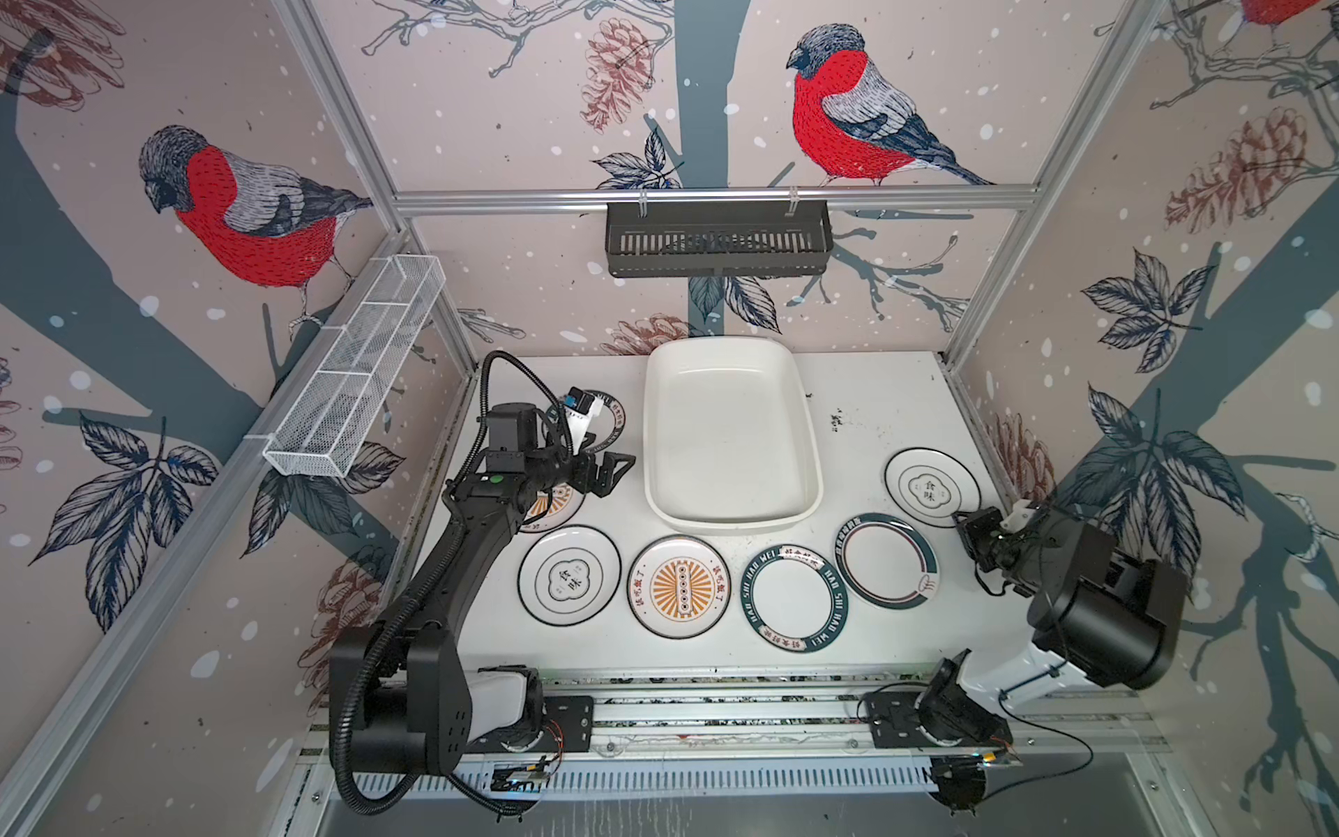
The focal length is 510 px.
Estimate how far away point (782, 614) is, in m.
0.844
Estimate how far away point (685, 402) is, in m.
1.151
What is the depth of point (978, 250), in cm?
105.1
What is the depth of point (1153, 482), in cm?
71.8
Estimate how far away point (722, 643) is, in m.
0.829
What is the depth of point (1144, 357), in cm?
72.2
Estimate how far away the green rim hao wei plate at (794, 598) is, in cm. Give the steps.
Actual size ≈ 18.0 cm
Endpoints: (794, 543), (794, 654)
Apparent size = 654 − 543 = 111 px
Distance = focal length × actual size / apparent size = 510 × 18.0 / 111 = 82.7 cm
